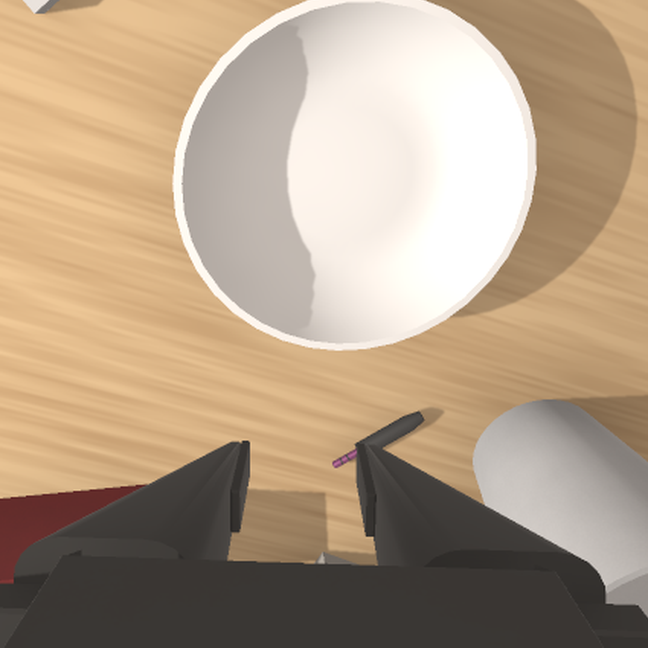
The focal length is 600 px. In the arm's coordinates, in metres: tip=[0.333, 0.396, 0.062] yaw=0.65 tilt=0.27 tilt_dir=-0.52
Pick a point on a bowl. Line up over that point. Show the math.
Bowl: at (354, 170)
Going straight down, the gripper lands at: (279, 305)
Gap right in the picture ≈ 0.029 m
Gap up in the picture ≈ 0.048 m
Picture right, in the arm's axes = (cos(yaw), sin(yaw)) = (cos(0.65), sin(0.65)) = (0.796, 0.605)
Picture up, in the arm's axes = (-sin(yaw), cos(yaw)) = (-0.605, 0.796)
Move = gap right * picture right + gap up * picture up = 0.029 * (0.796, 0.605) + 0.048 * (-0.605, 0.796) = (-0.006, 0.056) m
Goal = tip + move = (0.333, 0.396) + (-0.006, 0.056) = (0.327, 0.452) m
Distance to move = sqrt((-0.006)^2 + 0.056^2) = 0.056 m
Lined up before the move (within 0.02 m)? 0.056 >= 0.02, so no
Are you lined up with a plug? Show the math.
Plug: at (384, 435)
Going straight down, the gripper lands at: (279, 305)
Gap right in the picture ≈ 0.048 m
Gap up in the picture ≈ -0.073 m
Picture right, in the arm's axes = (cos(yaw), sin(yaw)) = (cos(0.65), sin(0.65)) = (0.796, 0.605)
Picture up, in the arm's axes = (-sin(yaw), cos(yaw)) = (-0.605, 0.796)
Move = gap right * picture right + gap up * picture up = 0.048 * (0.796, 0.605) + (-0.073) * (-0.605, 0.796) = (0.082, -0.029) m
Goal = tip + move = (0.333, 0.396) + (0.082, -0.029) = (0.415, 0.367) m
Distance to move = sqrt(0.082^2 + (-0.029)^2) = 0.087 m
Lined up (within 0.02 m)? 0.087 >= 0.02, so no
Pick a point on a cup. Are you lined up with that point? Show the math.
Cup: at (622, 523)
Going straight down, the gripper lands at: (279, 305)
Gap right in the picture ≈ 0.109 m
Gap up in the picture ≈ -0.053 m
Picture right, in the arm's axes = (cos(yaw), sin(yaw)) = (cos(0.65), sin(0.65)) = (0.796, 0.605)
Picture up, in the arm's axes = (-sin(yaw), cos(yaw)) = (-0.605, 0.796)
Move = gap right * picture right + gap up * picture up = 0.109 * (0.796, 0.605) + (-0.053) * (-0.605, 0.796) = (0.119, 0.024) m
Goal = tip + move = (0.333, 0.396) + (0.119, 0.024) = (0.452, 0.420) m
Distance to move = sqrt(0.119^2 + 0.024^2) = 0.121 m
Lined up (within 0.02 m)? 0.121 >= 0.02, so no
